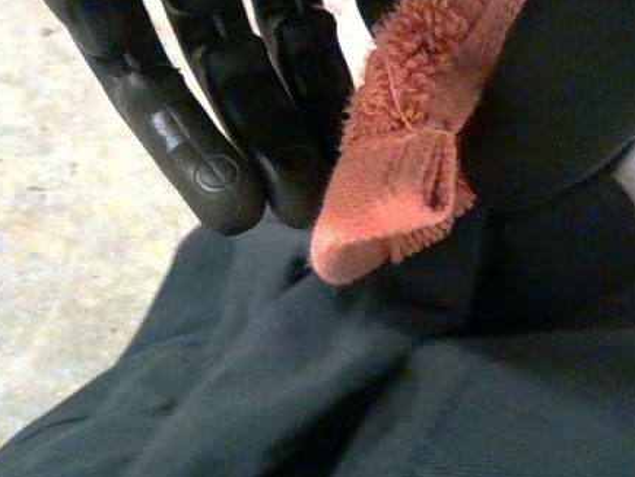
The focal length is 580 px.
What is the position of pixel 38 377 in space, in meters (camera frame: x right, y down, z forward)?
(-0.229, 0.114, 0.492)

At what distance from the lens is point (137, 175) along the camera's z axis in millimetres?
507

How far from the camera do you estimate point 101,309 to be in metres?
0.51

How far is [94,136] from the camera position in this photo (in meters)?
0.49

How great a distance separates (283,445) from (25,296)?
43.0cm

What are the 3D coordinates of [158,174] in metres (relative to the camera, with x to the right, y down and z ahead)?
(-0.138, -0.056, 0.513)

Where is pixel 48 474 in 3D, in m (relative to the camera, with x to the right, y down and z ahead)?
(-0.071, 0.062, 0.157)

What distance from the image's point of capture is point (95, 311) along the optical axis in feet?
1.65

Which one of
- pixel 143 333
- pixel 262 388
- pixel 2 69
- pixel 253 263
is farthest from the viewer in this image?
pixel 2 69

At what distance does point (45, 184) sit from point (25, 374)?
0.16m

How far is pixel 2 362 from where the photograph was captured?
48.2 centimetres

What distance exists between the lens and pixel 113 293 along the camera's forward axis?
1.664ft

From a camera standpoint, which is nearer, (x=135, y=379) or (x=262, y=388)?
(x=262, y=388)

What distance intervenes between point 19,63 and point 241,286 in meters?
0.34

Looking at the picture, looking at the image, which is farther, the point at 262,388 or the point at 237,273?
the point at 237,273

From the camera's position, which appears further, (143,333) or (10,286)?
(10,286)

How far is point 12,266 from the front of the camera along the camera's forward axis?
477 millimetres

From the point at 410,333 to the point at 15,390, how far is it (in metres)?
0.46

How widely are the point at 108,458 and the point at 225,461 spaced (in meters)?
0.07

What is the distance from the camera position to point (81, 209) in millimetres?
492

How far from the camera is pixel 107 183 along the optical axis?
49.7cm

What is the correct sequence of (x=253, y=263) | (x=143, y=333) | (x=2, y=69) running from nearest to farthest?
(x=253, y=263) → (x=143, y=333) → (x=2, y=69)

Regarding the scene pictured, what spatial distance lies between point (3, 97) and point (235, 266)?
308 millimetres
